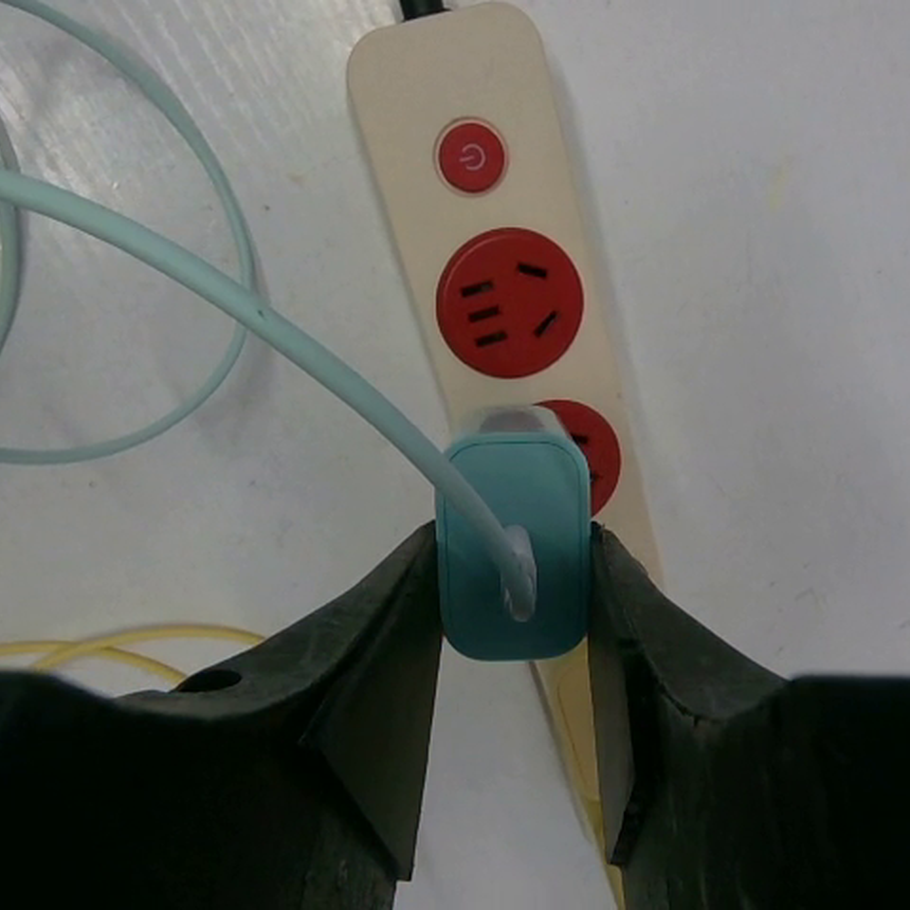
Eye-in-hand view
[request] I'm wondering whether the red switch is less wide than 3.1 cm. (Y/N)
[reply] Y.
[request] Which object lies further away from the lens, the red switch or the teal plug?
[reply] red switch
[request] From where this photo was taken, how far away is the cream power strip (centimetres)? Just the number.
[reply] 17.7
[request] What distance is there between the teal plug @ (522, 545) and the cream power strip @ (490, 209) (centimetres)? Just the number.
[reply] 9.0
